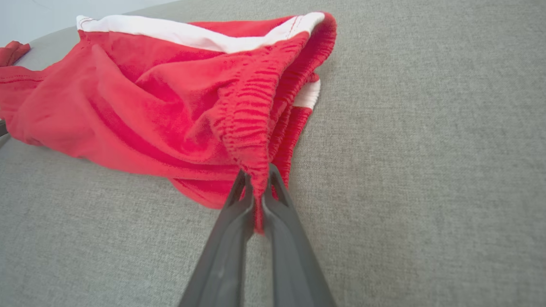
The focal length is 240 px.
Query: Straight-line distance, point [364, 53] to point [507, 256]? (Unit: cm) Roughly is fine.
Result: 13cm.
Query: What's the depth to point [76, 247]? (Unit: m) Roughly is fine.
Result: 0.14m.
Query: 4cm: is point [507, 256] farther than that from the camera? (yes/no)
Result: Yes.
